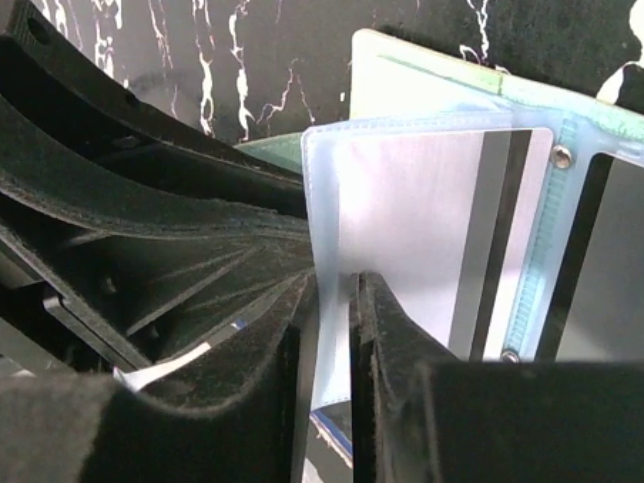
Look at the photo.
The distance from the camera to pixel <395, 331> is 98 mm.
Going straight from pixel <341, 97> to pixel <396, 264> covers 83 mm.
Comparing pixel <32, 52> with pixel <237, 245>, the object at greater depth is pixel <237, 245>.
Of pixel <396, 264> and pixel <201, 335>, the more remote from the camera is pixel <201, 335>.
